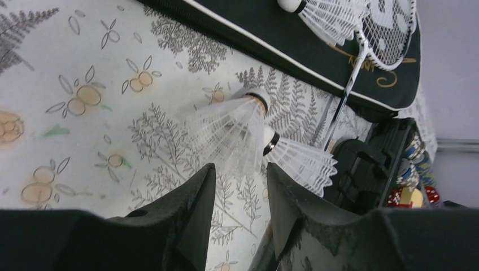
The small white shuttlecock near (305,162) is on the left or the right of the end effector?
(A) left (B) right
B
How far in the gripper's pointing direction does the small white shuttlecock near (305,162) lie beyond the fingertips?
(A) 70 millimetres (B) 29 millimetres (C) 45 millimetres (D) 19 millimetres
C
